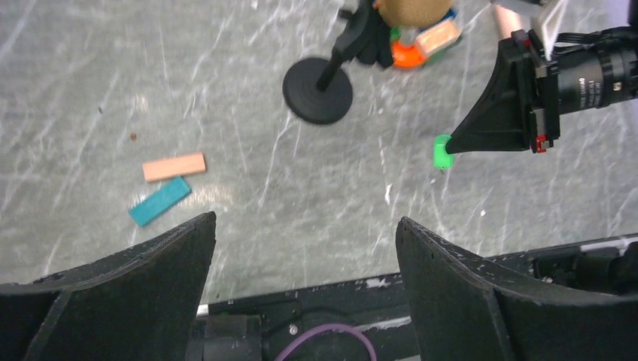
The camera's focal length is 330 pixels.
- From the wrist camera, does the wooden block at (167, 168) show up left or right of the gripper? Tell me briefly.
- Relative to the gripper, the wooden block at (167, 168) is on the left.
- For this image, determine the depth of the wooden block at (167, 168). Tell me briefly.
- From the viewpoint of this photo, the wooden block at (167, 168) is 41.9 centimetres away.
